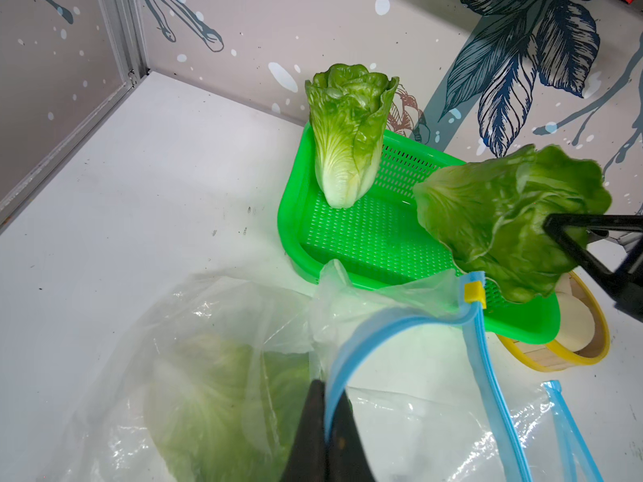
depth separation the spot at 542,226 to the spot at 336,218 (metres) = 0.197
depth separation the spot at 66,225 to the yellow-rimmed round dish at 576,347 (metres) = 0.055
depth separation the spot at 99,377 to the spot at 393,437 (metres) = 0.052
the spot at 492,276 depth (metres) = 0.269
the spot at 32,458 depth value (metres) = 0.224
